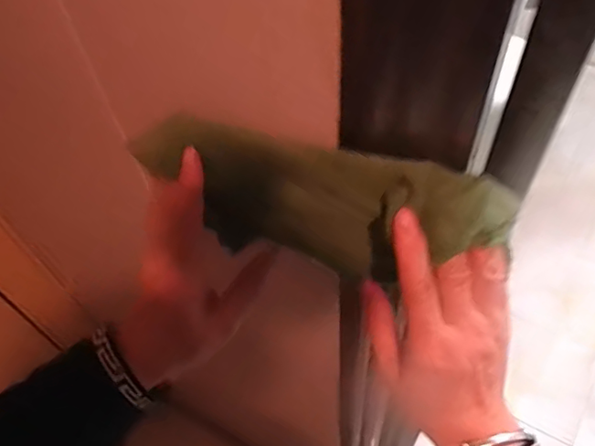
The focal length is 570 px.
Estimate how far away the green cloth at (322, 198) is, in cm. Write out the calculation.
Edges: (128, 149), (514, 223)
True size ≈ 23.3 cm
Apparent size = √((514 - 128)² + (223 - 149)²) = 393 px
Depth = focal length × true size / apparent size = 570 × 23.3 / 393 = 33.8 cm
